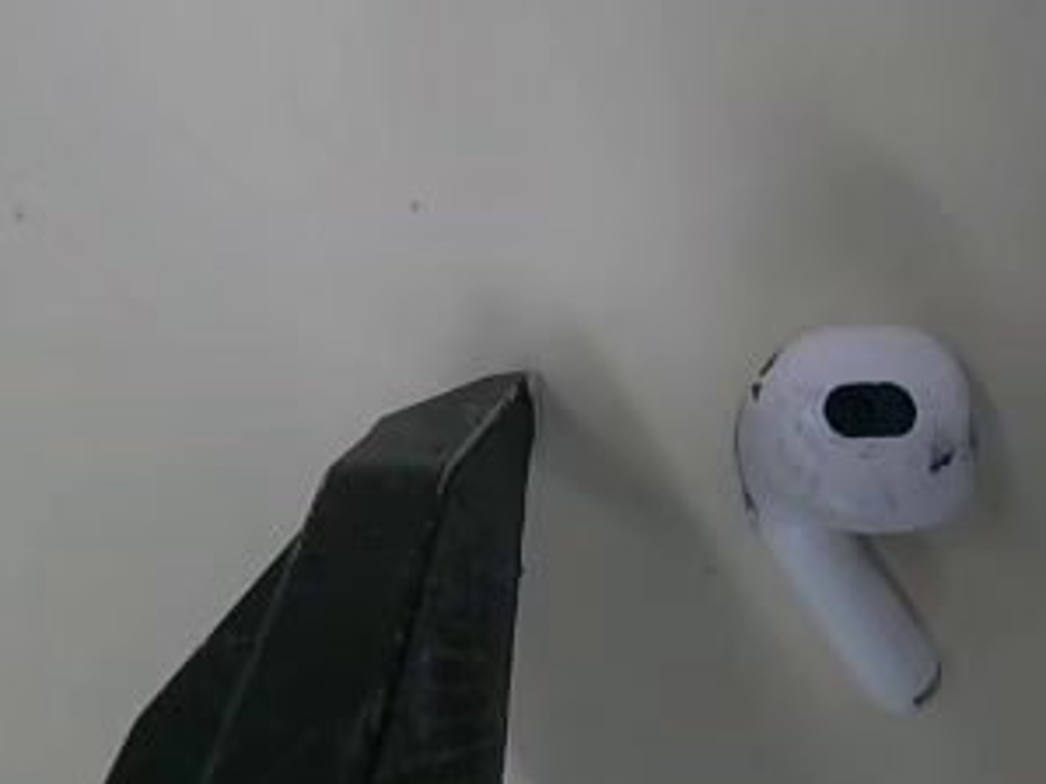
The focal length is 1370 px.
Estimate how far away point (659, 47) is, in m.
0.098
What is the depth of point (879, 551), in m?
0.106
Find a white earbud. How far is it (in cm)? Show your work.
Location: (851, 442)
Edges: (824, 628), (877, 331)
Span in pixels = √((877 - 824)² + (628 - 331)²) = 302 px
True span ≈ 2.4 cm
Distance from the camera = focal length × true span / span in pixels = 1370 × 2.4 / 302 = 10.9 cm
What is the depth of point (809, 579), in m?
0.105
